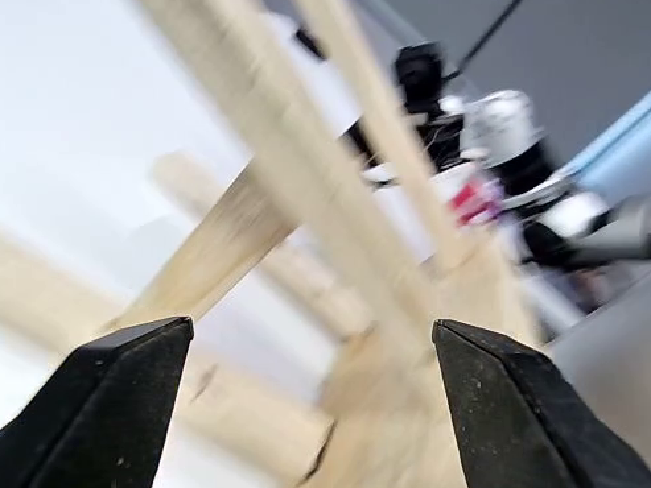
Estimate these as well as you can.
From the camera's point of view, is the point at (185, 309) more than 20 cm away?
no
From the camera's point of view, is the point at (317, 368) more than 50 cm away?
no
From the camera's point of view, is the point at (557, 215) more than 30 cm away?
yes
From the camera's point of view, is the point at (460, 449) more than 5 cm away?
yes
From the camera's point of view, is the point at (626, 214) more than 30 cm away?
yes
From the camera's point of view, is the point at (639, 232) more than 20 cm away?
yes
